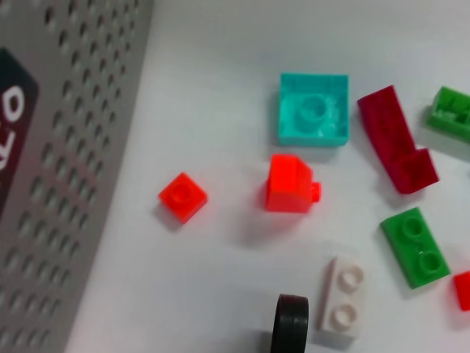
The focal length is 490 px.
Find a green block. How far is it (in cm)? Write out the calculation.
Pixel: (420, 259)
Endpoints: (399, 214), (431, 281)
Size in pixels = √((431 - 399)² + (281 - 214)²) = 74 px
True size ≈ 3.0 cm
Depth = focal length · true size / size in pixels = 490 · 3.0 / 74 = 19.9 cm
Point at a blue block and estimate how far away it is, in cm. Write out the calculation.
Pixel: (314, 107)
Endpoints: (313, 146), (315, 75)
Size in pixels = √((315 - 313)² + (146 - 75)²) = 71 px
True size ≈ 3.3 cm
Depth = focal length · true size / size in pixels = 490 · 3.3 / 71 = 22.8 cm
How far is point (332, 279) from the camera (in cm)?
20.4
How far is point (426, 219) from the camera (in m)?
0.221
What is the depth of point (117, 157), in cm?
20.4
